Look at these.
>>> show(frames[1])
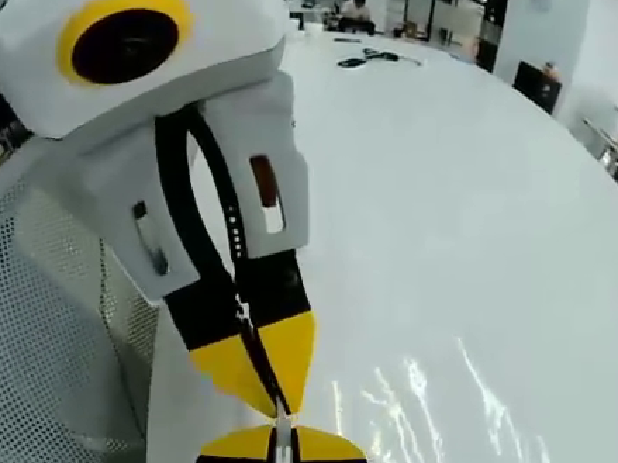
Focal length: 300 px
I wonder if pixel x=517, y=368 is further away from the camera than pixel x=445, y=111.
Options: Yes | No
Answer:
No
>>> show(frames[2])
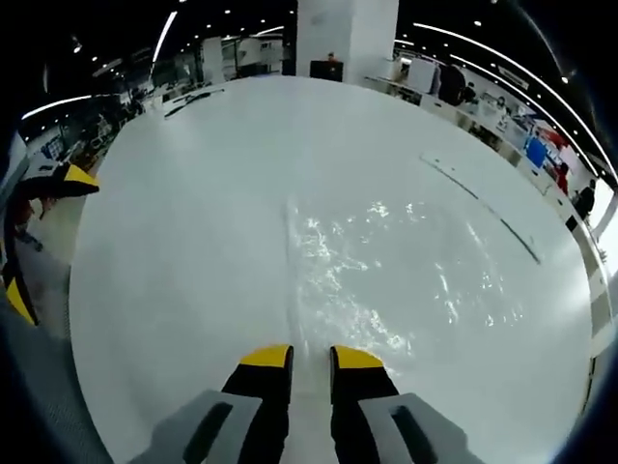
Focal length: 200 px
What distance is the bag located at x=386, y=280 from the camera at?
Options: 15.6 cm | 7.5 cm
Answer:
15.6 cm
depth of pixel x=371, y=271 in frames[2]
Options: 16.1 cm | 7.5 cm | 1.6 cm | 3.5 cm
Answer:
16.1 cm
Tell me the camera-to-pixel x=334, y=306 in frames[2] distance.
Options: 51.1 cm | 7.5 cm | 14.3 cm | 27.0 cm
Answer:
14.3 cm
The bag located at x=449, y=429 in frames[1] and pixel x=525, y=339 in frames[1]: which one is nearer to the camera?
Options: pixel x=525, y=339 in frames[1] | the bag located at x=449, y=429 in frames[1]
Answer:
the bag located at x=449, y=429 in frames[1]
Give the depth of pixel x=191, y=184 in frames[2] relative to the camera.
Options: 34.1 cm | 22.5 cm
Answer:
22.5 cm
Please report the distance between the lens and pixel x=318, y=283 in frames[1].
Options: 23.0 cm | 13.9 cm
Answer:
23.0 cm
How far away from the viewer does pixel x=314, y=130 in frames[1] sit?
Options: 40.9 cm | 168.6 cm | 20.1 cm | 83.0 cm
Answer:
40.9 cm
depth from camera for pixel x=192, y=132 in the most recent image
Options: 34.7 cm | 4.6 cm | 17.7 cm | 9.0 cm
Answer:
34.7 cm
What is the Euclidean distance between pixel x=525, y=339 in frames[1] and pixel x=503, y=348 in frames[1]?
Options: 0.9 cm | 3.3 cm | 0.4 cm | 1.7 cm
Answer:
3.3 cm
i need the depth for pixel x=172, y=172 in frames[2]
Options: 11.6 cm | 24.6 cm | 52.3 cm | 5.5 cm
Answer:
24.6 cm
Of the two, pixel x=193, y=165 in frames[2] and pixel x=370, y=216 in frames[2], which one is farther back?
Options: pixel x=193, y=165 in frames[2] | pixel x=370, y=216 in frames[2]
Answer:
pixel x=193, y=165 in frames[2]
